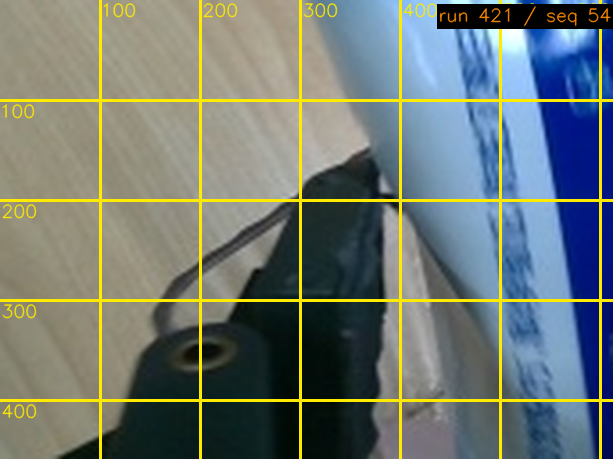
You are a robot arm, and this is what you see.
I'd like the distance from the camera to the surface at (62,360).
22.9 cm.
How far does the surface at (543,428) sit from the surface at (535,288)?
1.6 cm.
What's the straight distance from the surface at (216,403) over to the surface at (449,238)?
2.9 cm.
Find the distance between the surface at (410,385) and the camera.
20.3 cm.
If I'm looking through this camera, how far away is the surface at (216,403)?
6.5 cm.
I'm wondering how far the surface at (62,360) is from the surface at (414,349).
9.5 cm.
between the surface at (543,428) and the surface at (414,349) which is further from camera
The surface at (414,349).
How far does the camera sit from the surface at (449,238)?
8.0 cm.
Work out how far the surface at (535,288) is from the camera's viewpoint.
7.7 cm.
